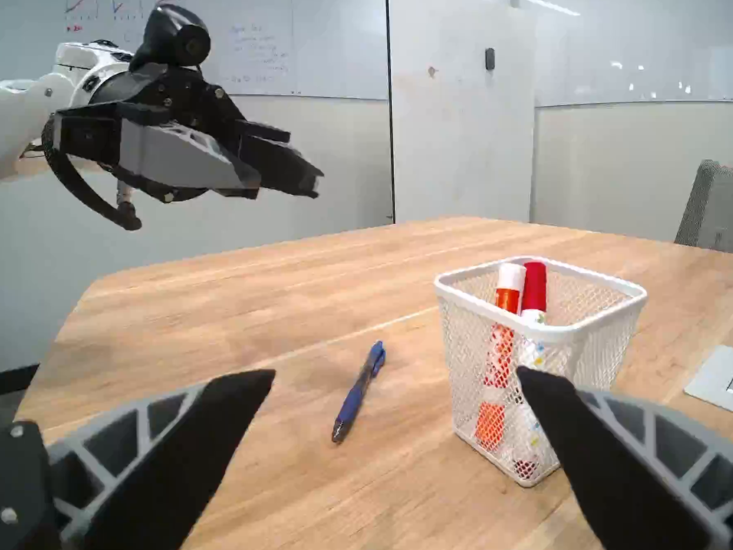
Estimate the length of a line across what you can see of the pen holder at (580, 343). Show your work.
Real size ~ 13.7 cm
Edges: (477, 450), (552, 260)
Size in pixels = sqrt((552 - 477)**2 + (450 - 260)**2) = 204 px
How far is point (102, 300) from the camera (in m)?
0.537
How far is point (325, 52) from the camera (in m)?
2.027
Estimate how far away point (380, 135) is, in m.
2.337
